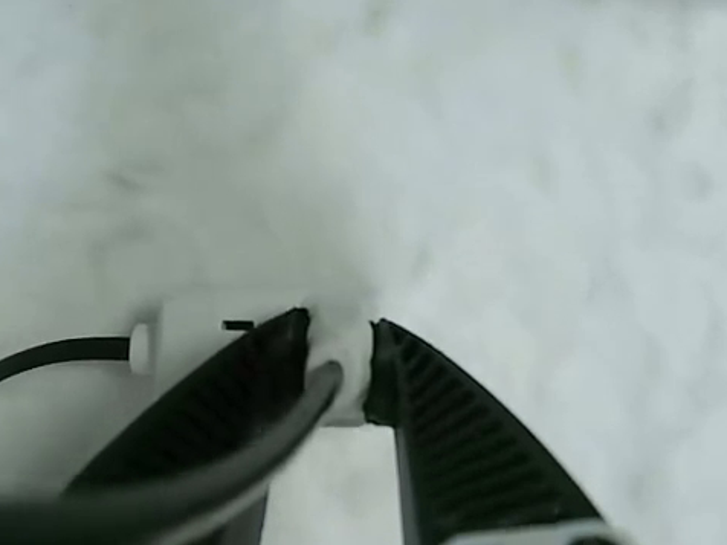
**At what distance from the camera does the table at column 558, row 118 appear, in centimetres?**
About 16.5 centimetres.

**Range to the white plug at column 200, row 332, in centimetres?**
About 14.4 centimetres.

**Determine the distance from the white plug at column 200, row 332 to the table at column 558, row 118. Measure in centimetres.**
About 9.6 centimetres.

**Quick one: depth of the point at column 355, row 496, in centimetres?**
About 15.9 centimetres.

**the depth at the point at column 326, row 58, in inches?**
About 6.7 inches.

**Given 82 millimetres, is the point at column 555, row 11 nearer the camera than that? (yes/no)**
No.

